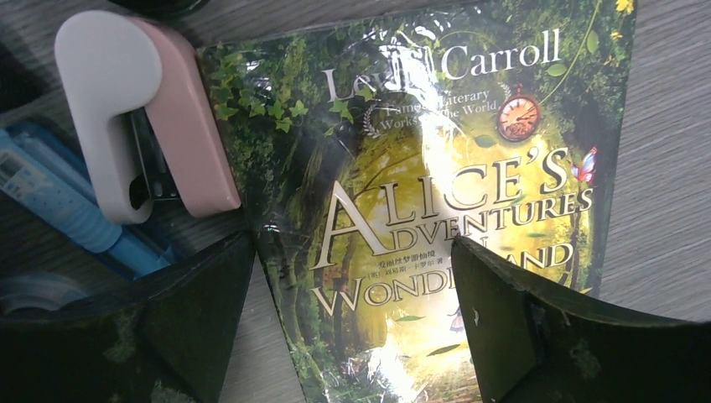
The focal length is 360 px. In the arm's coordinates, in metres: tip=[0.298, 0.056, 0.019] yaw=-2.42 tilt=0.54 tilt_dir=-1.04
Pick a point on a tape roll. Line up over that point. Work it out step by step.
Tape roll: pixel (33, 289)
Where the gripper would land: (350, 243)
Gap right in the picture ≈ -0.124 m
Gap up in the picture ≈ -0.014 m
Picture right, in the arm's axes = (cos(yaw), sin(yaw)) = (cos(-2.42), sin(-2.42)) = (-0.751, -0.661)
Picture up, in the arm's axes = (-sin(yaw), cos(yaw)) = (0.661, -0.751)
Move = gap right × picture right + gap up × picture up = -0.124 × (-0.751, -0.661) + (-0.014) × (0.661, -0.751) = (0.084, 0.092) m
Target = tip + move = (0.298, 0.056) + (0.084, 0.092) = (0.382, 0.148) m
Length of the move = √(0.084² + 0.092²) = 0.125 m
Lined up already (within 0.02 m)? 0.125 ≥ 0.02, so no
